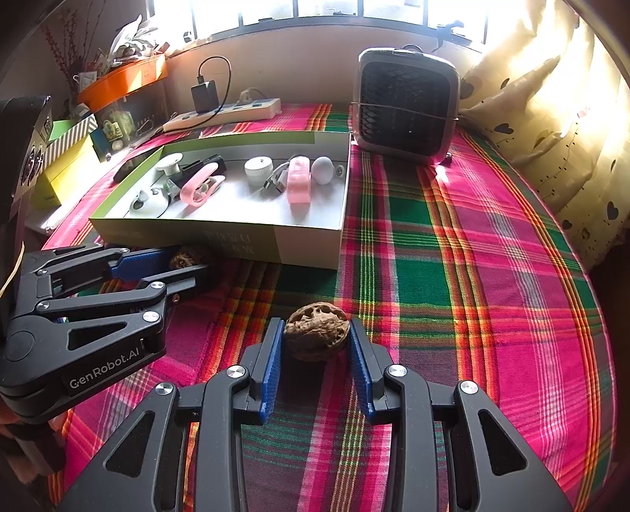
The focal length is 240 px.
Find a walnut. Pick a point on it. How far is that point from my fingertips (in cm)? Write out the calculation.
Where the fingertips would meet: pixel (315, 331), depth ≈ 12.9 cm
Walnut: pixel (315, 331), depth ≈ 10.4 cm
Ahead = object depth − fingertip depth = 10.4 − 12.9 = -2.5 cm
Right of the fingertips ≈ 0.0 cm
Down from the fingertips ≈ -0.7 cm
Total distance = √(ahead² + right² + down²) = √((-2.5)² + 0.0² + (-0.7)²) = 2.6 cm
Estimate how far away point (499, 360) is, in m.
0.107
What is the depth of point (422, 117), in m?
0.198
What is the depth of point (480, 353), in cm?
11.3
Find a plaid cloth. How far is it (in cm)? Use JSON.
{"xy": [458, 272], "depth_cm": 15.0}
